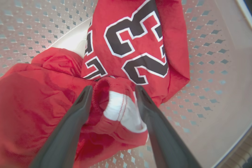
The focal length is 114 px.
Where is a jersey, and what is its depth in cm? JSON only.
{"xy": [136, 42], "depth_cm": 12.7}
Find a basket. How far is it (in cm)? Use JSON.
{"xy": [213, 82], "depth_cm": 14.1}
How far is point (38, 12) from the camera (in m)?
0.122
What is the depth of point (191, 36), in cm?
15.2
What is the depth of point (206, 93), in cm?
14.3
